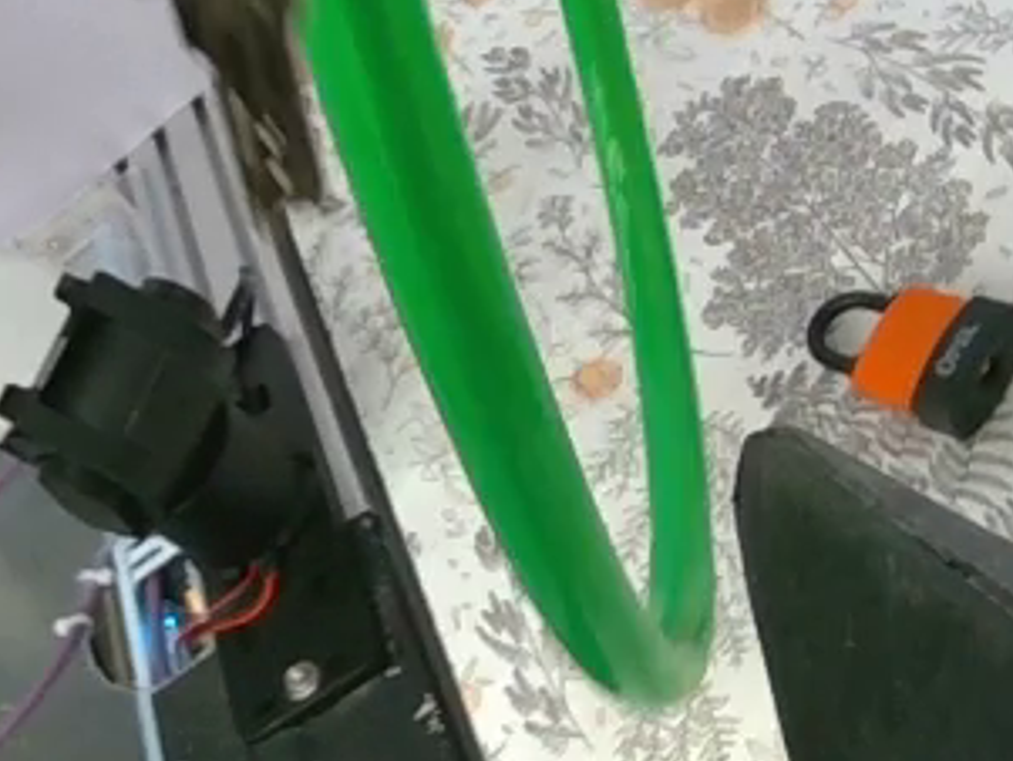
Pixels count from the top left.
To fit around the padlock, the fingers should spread 42 mm.
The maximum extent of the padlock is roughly 71 mm.
